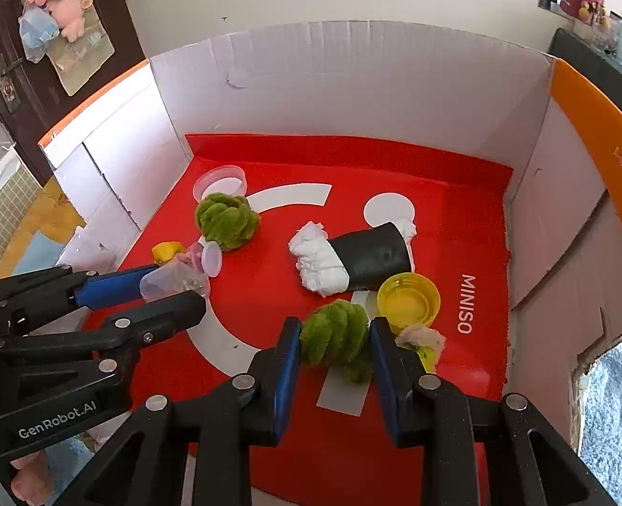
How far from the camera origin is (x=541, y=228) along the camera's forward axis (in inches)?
4.41

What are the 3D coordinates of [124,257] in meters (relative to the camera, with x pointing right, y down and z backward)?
(-0.146, 0.004, -0.194)

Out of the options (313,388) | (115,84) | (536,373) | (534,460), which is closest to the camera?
(534,460)

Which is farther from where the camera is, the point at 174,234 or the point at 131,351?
the point at 174,234

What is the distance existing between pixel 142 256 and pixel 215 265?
0.241 ft

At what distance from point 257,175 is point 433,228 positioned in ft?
0.439

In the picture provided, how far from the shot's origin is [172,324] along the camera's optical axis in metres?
0.121

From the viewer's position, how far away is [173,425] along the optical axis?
63 millimetres

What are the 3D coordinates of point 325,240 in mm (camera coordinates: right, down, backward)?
(7, -6, -151)

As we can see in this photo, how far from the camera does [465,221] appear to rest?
0.531ft

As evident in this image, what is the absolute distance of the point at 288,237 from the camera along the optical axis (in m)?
0.179

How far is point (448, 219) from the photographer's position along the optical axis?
16.5cm

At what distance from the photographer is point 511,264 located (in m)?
0.140

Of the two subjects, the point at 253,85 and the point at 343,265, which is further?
the point at 253,85

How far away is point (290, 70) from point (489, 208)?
0.156 metres

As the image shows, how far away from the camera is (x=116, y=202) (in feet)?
0.612

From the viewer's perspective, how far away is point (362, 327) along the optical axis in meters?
0.114

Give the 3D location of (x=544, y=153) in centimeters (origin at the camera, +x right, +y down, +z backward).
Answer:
(12.4, -5.4, -11.3)

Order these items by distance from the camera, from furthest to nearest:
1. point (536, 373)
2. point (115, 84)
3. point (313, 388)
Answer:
point (115, 84) → point (313, 388) → point (536, 373)

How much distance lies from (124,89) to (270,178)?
13.7 cm

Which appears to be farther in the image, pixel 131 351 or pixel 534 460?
pixel 131 351

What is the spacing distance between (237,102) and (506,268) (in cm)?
20.9

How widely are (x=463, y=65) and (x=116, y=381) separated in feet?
0.665
